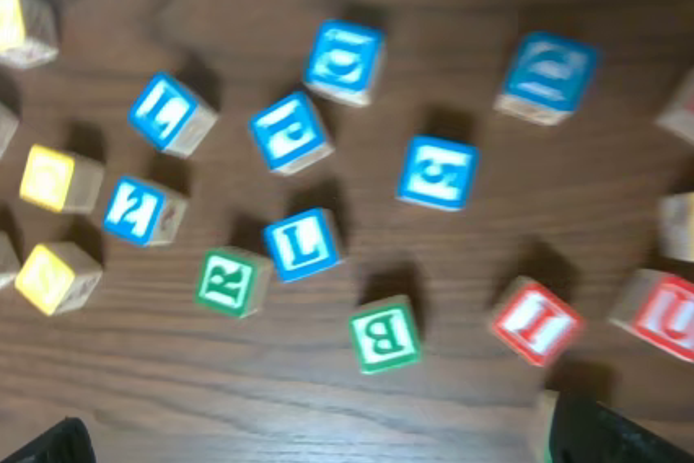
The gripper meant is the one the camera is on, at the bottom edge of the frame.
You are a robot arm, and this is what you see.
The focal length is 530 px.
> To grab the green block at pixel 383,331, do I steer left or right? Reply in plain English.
To reach the green block at pixel 383,331, the hand has to go right.
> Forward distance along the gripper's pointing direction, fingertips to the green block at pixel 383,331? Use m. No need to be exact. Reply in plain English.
The forward offset of the green block at pixel 383,331 from the gripper's fingertips along the tool axis is 0.15 m.
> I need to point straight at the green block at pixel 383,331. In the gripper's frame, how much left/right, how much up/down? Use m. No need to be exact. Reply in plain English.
The alignment correction needed for the green block at pixel 383,331 in the tool frame is 0.04 m to the right and 0.07 m down.
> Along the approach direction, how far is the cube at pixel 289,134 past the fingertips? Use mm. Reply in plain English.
Measured along the approach axis, the fingertips are short of the cube at pixel 289,134 by 194 mm.
